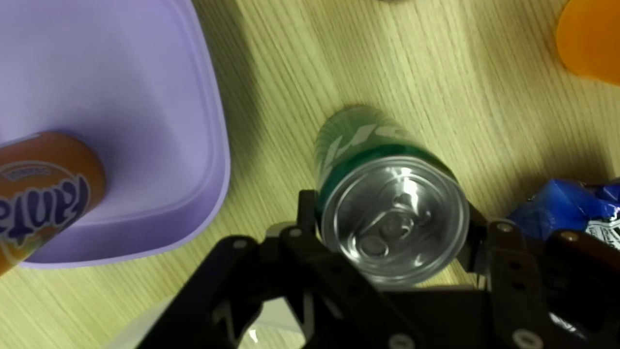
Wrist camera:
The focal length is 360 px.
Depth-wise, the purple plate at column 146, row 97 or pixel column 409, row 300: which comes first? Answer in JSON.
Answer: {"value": "pixel column 409, row 300"}
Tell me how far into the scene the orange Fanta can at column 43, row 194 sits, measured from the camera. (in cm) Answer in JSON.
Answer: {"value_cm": 17.6}
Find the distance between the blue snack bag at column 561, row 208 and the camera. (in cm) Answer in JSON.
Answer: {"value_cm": 20.2}
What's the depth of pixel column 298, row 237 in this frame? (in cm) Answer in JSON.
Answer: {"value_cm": 12.0}
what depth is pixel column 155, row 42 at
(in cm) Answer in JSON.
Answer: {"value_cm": 20.6}
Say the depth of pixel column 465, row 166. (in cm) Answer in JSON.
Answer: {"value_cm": 23.2}
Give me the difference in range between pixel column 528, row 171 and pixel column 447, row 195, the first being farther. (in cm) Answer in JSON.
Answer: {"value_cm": 10.3}
